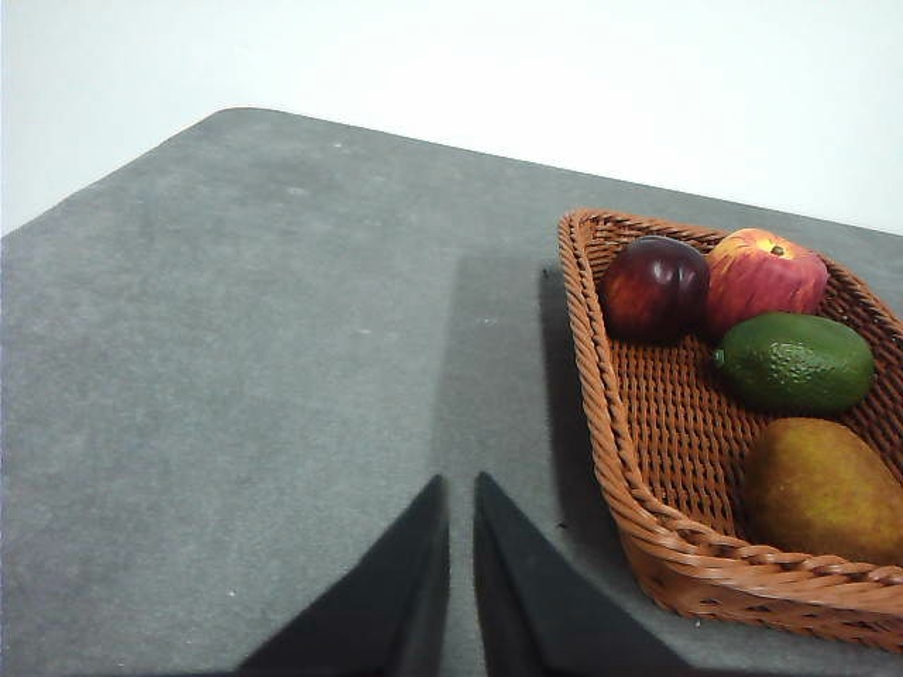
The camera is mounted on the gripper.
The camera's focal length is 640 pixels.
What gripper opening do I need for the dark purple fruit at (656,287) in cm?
6.0 centimetres
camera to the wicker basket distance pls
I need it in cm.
24.4 centimetres
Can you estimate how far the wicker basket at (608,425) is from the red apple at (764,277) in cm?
18.3 centimetres
